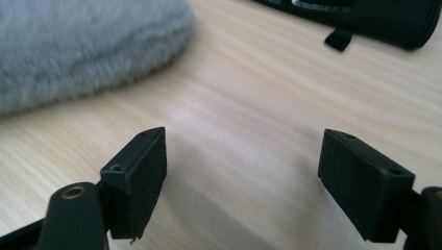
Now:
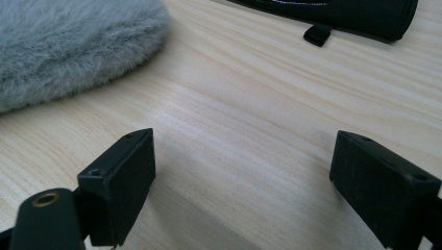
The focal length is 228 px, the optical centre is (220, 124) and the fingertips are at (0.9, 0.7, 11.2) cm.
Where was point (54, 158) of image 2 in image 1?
[82, 154]
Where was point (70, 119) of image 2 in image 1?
[96, 116]
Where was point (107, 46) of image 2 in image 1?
[138, 46]
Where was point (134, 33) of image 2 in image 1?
[164, 34]
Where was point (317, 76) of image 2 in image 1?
[337, 82]
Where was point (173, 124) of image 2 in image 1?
[193, 123]
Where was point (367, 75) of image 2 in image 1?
[386, 83]
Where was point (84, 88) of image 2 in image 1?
[112, 86]
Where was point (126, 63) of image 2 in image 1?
[153, 62]
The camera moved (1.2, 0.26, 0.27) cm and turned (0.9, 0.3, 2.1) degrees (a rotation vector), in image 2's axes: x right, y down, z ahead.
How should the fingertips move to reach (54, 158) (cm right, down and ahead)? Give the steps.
Same point in image 1: (82, 154)
Lens distortion: small
With the camera's turn undone = (82, 154) rotated by (-0.9, -0.3, -2.1) degrees = (81, 163)
Shift in x = 81 − 54 = 27 px
Pixels from centre = 81 − 220 = -139 px
Depth = (focal length × move right − pixels from centre × move ahead) / shift = (228 × 1.2 − (-139) × 0.27) / 27 = (273.6 − (-37.53)) / 27 = 311.13 / 27 = 11.5 cm
Right of the camera ≈ -8.5 cm
Down from the camera ≈ 1.8 cm
Offset = (right, down, depth) − fingertips = (-8.5, 1.8, 11.5) − (0.9, 0.7, 11.2) = (-9.4, 1.1, 0.3) cm
Would the fingertips close on that exact spot? no
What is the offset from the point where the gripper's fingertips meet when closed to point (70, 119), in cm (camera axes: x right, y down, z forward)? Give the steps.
Same point in image 1: (96, 116)
Lens distortion: small
With the camera's turn undone = (96, 116) rotated by (-0.9, -0.3, -2.1) degrees = (94, 124)
Shift in x = 94 − 70 = 24 px
Pixels from centre = 94 − 220 = -126 px
Depth = (focal length × move right − pixels from centre × move ahead) / shift = (228 × 1.2 − (-126) × 0.27) / 24 = (273.6 − (-34.02)) / 24 = 307.62 / 24 = 12.8 cm
Right of the camera = (x − centre x) × depth / focal length = (70 − 220) × 12.8 / 228 = -8.4 cm
Down from the camera = (y − centre y) × depth / focal length = (119 − 124) × 12.8 / 228 = -0.3 cm
Offset = (right, down, depth) − fingertips = (-8.4, -0.3, 12.8) − (0.9, 0.7, 11.2) = (-9.3, -1.0, 1.6) cm
Would the fingertips close on that exact spot? no
